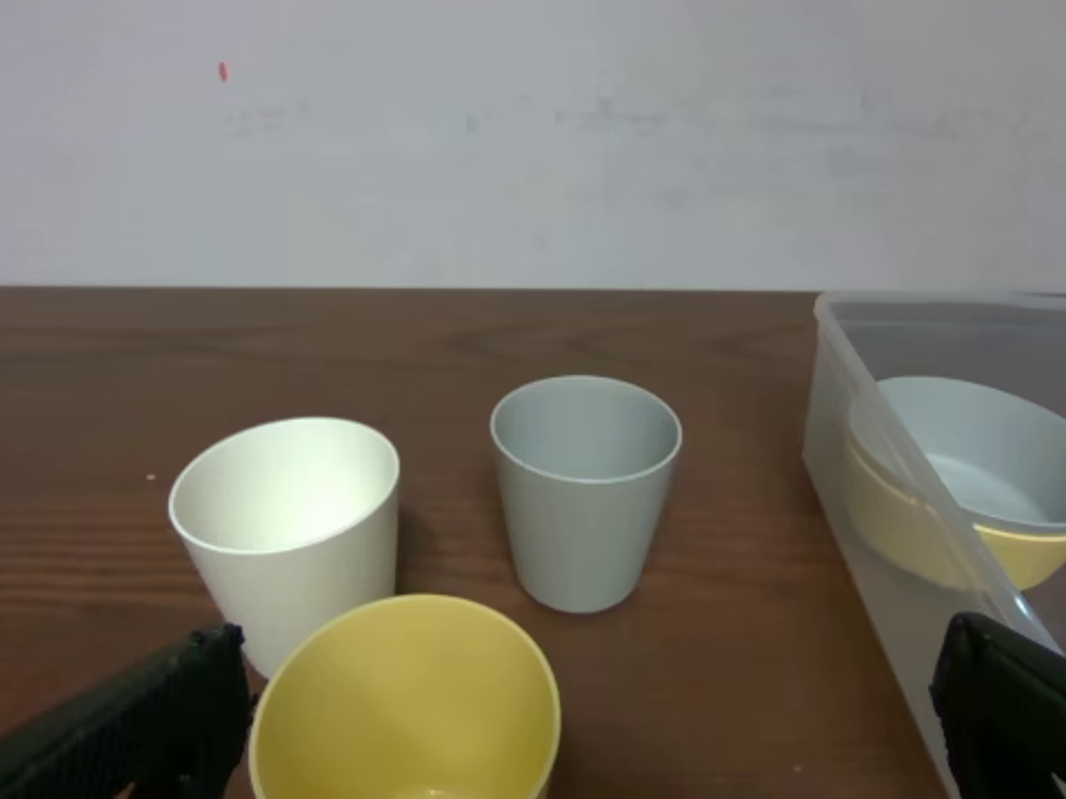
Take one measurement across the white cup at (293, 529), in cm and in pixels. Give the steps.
Physical size ≈ 7.3 cm
Opposite edges: (206, 581), (399, 468)
Apparent size = √((399 − 206)² + (581 − 468)²) = 224 px
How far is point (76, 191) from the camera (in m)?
0.539
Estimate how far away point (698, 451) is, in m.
0.421
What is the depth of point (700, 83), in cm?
51.7
